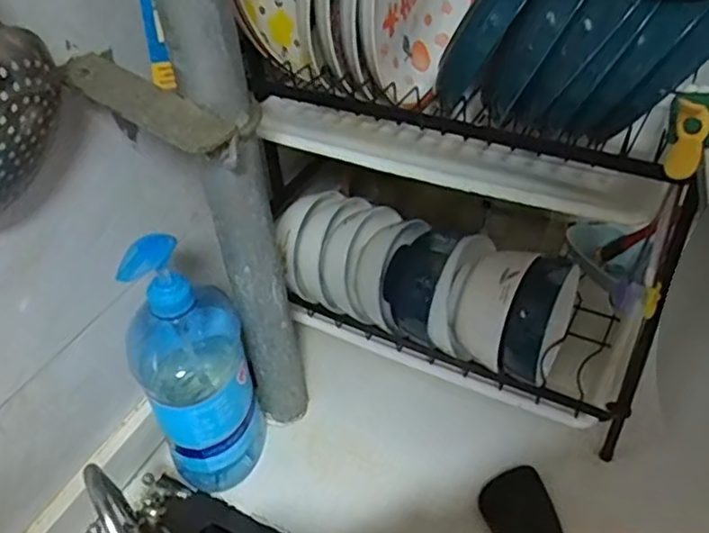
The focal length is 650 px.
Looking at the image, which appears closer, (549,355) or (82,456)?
(82,456)

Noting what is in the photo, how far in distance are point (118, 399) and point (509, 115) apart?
446 millimetres

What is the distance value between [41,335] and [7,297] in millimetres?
51

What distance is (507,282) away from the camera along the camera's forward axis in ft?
1.956

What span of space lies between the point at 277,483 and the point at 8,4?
0.472 meters

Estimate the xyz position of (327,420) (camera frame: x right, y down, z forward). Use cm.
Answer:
(-3.0, 16.8, 70.7)

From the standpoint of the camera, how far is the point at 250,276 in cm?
55.5

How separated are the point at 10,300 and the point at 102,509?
188 mm

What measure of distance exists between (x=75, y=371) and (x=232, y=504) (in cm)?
19.9

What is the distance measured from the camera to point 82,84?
1.484 feet

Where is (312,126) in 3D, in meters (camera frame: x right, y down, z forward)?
(-0.039, -0.132, 0.613)

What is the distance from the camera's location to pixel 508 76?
0.490 metres

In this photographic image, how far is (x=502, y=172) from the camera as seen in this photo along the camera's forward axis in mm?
542

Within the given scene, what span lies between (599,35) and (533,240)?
0.382m

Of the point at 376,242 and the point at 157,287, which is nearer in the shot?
the point at 157,287

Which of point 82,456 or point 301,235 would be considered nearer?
point 82,456

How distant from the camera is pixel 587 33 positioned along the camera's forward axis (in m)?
0.457

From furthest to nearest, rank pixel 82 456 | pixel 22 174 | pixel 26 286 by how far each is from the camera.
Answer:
1. pixel 82 456
2. pixel 26 286
3. pixel 22 174

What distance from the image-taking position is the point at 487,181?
0.504 m

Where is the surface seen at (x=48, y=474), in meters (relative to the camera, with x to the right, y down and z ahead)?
(-0.270, 0.183, 0.573)

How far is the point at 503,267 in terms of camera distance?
626 millimetres

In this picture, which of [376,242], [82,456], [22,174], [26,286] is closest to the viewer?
[22,174]

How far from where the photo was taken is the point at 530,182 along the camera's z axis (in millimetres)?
520
